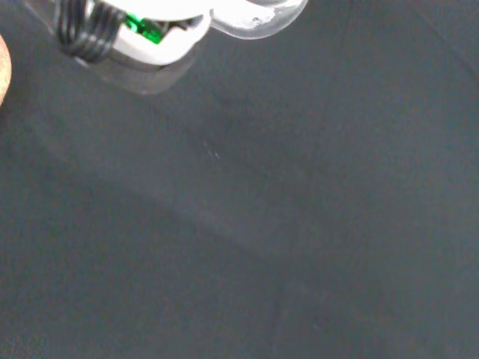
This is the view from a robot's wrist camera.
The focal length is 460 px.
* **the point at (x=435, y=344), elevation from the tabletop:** 0 mm
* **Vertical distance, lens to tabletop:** 297 mm
